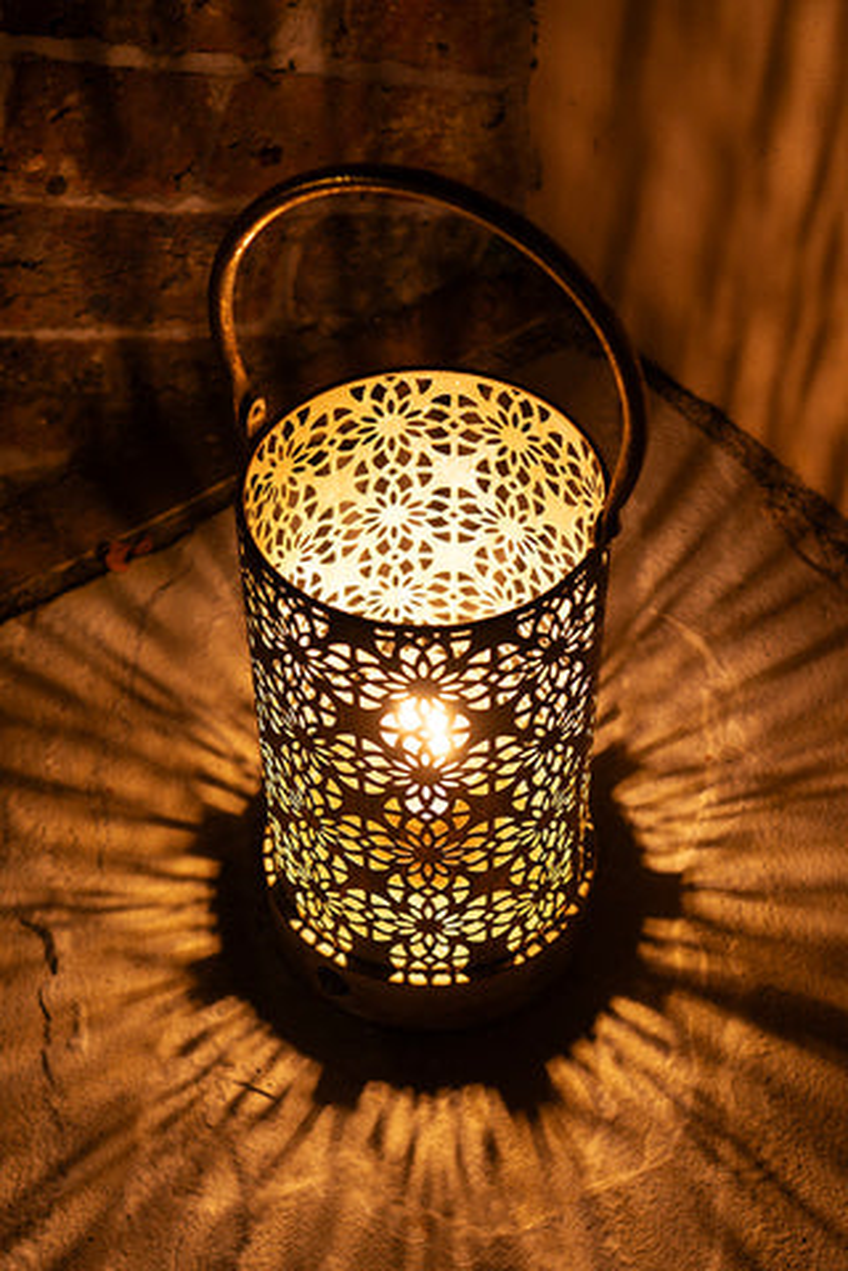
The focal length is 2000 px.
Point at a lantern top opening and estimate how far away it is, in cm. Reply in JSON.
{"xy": [425, 496], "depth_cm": 72.5}
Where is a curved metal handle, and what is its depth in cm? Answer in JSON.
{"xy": [491, 223], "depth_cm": 56.0}
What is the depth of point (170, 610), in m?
0.830
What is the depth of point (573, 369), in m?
0.929
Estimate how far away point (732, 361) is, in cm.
86.9
